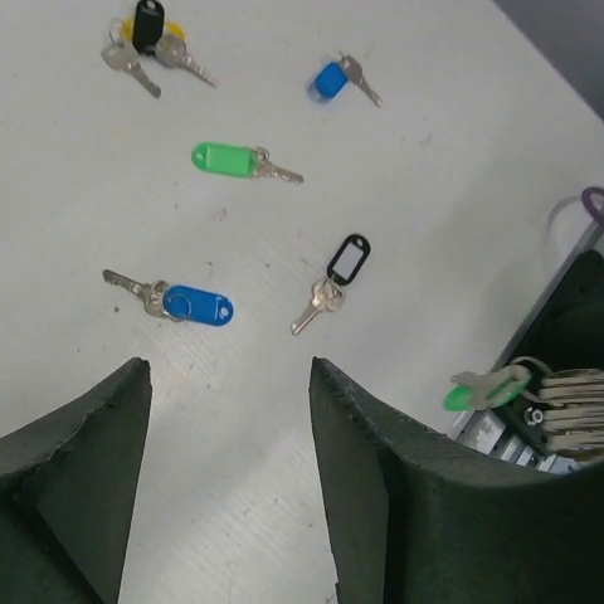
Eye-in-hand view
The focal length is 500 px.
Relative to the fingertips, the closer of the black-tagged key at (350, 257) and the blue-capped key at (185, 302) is the blue-capped key.
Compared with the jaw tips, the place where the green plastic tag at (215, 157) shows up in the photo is higher.
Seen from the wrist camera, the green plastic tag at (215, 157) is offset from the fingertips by 15 mm left.
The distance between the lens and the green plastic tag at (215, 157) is 366 mm.
